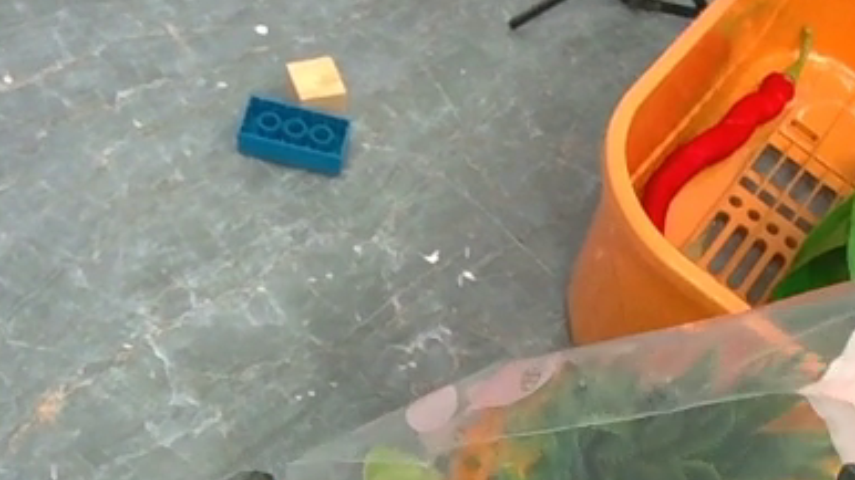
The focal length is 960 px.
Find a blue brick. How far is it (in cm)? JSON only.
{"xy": [293, 136], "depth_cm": 58.6}
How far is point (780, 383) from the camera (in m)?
0.26
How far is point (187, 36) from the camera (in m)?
0.62
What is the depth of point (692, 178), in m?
0.64
